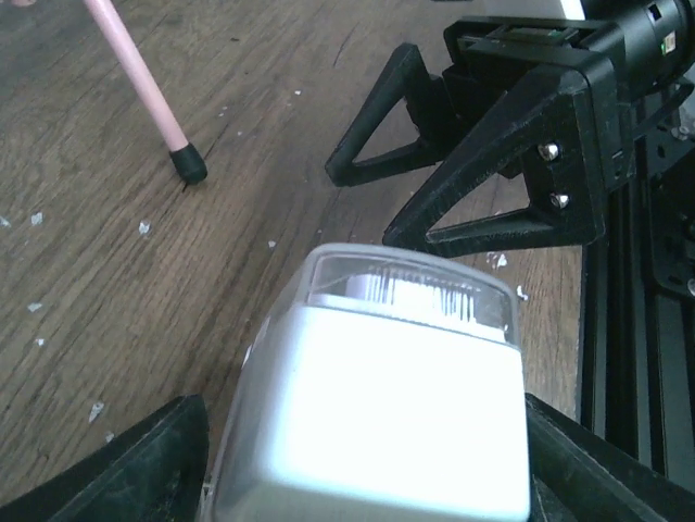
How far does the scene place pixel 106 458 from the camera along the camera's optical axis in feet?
0.211

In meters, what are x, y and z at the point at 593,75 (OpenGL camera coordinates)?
(0.072, 0.056, -0.125)

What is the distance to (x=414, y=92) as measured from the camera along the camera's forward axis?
22.0 cm

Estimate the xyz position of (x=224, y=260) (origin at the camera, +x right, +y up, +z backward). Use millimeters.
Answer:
(-85, 3, -282)

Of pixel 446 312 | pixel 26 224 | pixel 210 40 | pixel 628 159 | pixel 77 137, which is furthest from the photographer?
pixel 210 40

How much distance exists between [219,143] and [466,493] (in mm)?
318

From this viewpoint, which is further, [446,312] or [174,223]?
[174,223]

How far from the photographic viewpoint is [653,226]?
34.6 cm

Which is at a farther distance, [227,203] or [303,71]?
[303,71]

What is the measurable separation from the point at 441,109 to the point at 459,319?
17.8cm

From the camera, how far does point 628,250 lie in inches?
13.50

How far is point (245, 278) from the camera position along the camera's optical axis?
0.278 m

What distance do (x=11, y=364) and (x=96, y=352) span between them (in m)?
0.042

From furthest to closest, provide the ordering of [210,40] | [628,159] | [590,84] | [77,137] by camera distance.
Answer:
[210,40]
[77,137]
[628,159]
[590,84]

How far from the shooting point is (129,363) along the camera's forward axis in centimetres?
24.1

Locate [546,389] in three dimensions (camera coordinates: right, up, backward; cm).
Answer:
(12.7, -8.2, -27.6)

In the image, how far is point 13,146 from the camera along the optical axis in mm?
298

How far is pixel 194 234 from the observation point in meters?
0.288

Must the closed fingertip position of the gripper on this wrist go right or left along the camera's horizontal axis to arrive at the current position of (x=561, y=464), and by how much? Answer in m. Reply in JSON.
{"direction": "right", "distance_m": 0.034}

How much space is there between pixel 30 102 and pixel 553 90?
1.201 ft

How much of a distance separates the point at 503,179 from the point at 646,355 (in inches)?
6.68

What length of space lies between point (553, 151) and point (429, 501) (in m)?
0.117

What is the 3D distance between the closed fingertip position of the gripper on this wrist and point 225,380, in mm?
171

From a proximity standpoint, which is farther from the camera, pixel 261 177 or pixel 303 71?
pixel 303 71

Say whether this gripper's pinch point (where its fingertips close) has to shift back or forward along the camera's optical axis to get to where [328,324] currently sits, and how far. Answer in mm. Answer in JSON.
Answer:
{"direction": "back", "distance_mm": 19}

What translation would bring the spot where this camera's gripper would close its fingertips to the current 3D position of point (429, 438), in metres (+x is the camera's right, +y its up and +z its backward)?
(0.012, 0.006, 0.026)

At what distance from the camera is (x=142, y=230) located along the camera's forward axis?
28.3cm
